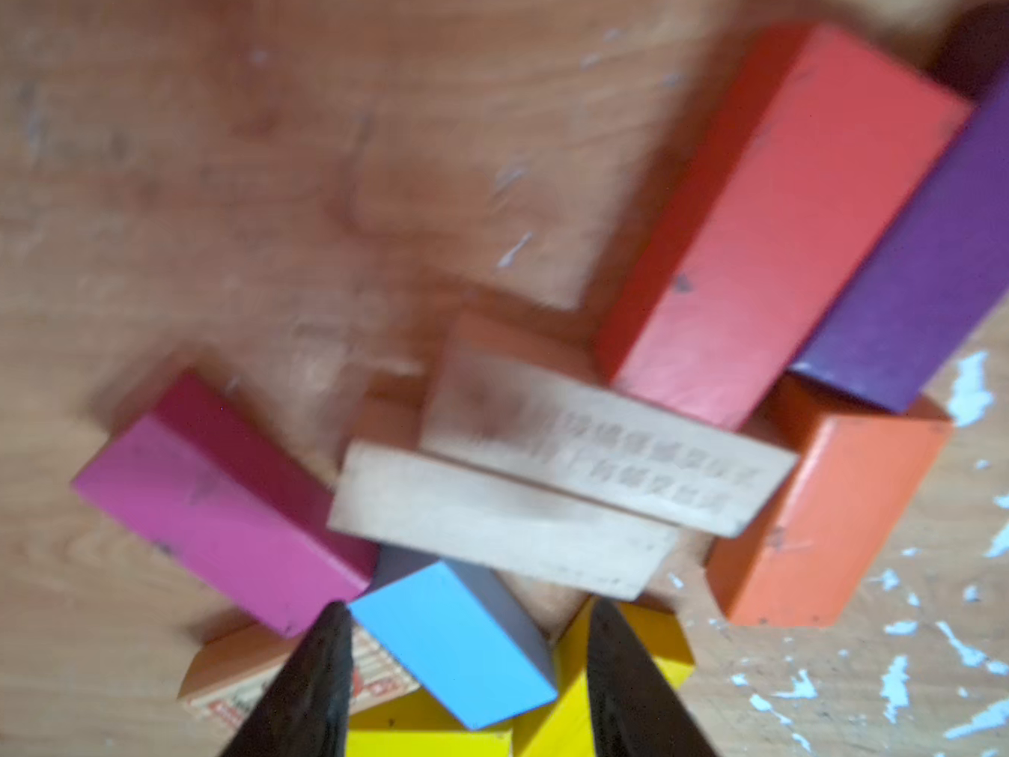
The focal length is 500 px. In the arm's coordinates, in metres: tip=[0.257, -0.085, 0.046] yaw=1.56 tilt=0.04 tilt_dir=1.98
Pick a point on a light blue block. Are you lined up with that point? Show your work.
Light blue block: pixel (441, 613)
Going straight down, the gripper lands at: (465, 536)
Offset right in the picture ≈ -0.006 m
Offset up in the picture ≈ -0.023 m
Picture right, in the arm's axes = (cos(yaw), sin(yaw)) = (cos(1.56), sin(1.56)) = (0.011, 1.000)
Picture up, in the arm's axes = (-sin(yaw), cos(yaw)) = (-1.000, 0.011)
Move = offset right × picture right + offset up × picture up = -0.006 × (0.011, 1.000) + (-0.023) × (-1.000, 0.011) = (0.023, -0.006) m
Goal = tip + move = (0.257, -0.085) + (0.023, -0.006) = (0.280, -0.091) m
Distance to move = √(0.023² + (-0.006)²) = 0.024 m
Lined up (within 0.02 m)? 0.024 ≥ 0.02, so no
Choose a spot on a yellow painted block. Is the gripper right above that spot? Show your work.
Yellow painted block: pixel (552, 732)
Going straight down, the gripper lands at: (465, 536)
Offset right in the picture ≈ 0.024 m
Offset up in the picture ≈ -0.073 m
Picture right, in the arm's axes = (cos(yaw), sin(yaw)) = (cos(1.56), sin(1.56)) = (0.011, 1.000)
Picture up, in the arm's axes = (-sin(yaw), cos(yaw)) = (-1.000, 0.011)
Move = offset right × picture right + offset up × picture up = 0.024 × (0.011, 1.000) + (-0.073) × (-1.000, 0.011) = (0.073, 0.023) m
Goal = tip + move = (0.257, -0.085) + (0.073, 0.023) = (0.330, -0.062) m
Distance to move = √(0.073² + 0.023²) = 0.077 m
Lined up (within 0.02 m)? 0.077 ≥ 0.02, so no
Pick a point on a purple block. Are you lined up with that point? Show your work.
Purple block: pixel (192, 479)
Going straight down, the gripper lands at: (465, 536)
Offset right in the picture ≈ -0.056 m
Offset up in the picture ≈ 0.018 m
Picture right, in the arm's axes = (cos(yaw), sin(yaw)) = (cos(1.56), sin(1.56)) = (0.011, 1.000)
Picture up, in the arm's axes = (-sin(yaw), cos(yaw)) = (-1.000, 0.011)
Move = offset right × picture right + offset up × picture up = -0.056 × (0.011, 1.000) + 0.018 × (-1.000, 0.011) = (-0.019, -0.056) m
Goal = tip + move = (0.257, -0.085) + (-0.019, -0.056) = (0.238, -0.141) m
Distance to move = √((-0.019)² + (-0.056)²) = 0.059 m
Lined up (within 0.02 m)? 0.059 ≥ 0.02, so no
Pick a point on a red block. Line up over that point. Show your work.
Red block: pixel (831, 129)
Going straight down, the gripper lands at: (465, 536)
Offset right in the picture ≈ 0.058 m
Offset up in the picture ≈ 0.081 m
Picture right, in the arm's axes = (cos(yaw), sin(yaw)) = (cos(1.56), sin(1.56)) = (0.011, 1.000)
Picture up, in the arm's axes = (-sin(yaw), cos(yaw)) = (-1.000, 0.011)
Move = offset right × picture right + offset up × picture up = 0.058 × (0.011, 1.000) + 0.081 × (-1.000, 0.011) = (-0.080, 0.059) m
Goal = tip + move = (0.257, -0.085) + (-0.080, 0.059) = (0.177, -0.026) m
Distance to move = √((-0.080)² + 0.059²) = 0.099 m
Already lined up (within 0.02 m)? 0.099 ≥ 0.02, so no
